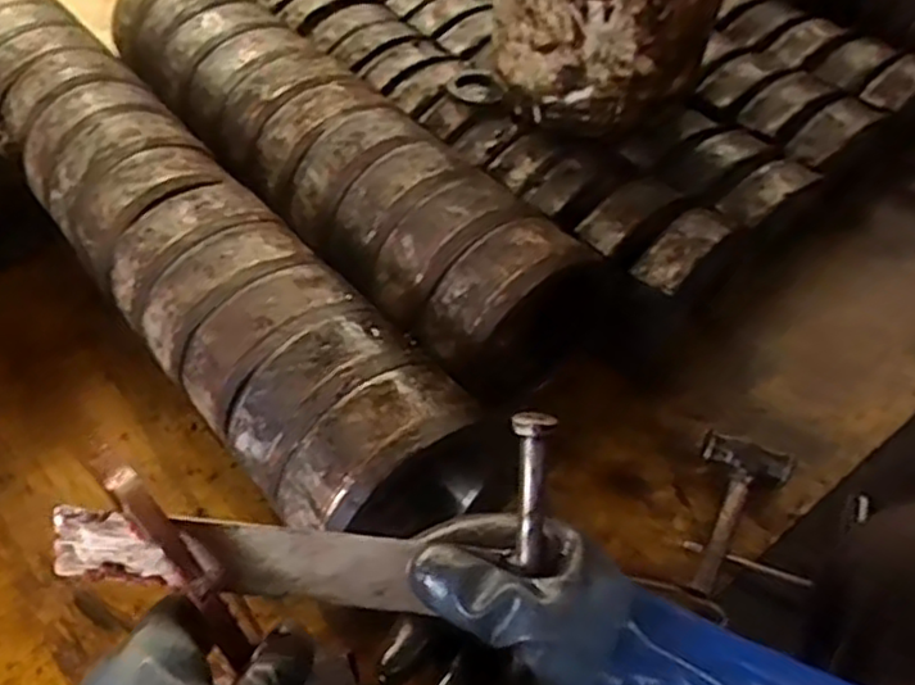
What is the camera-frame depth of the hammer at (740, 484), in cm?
92.6
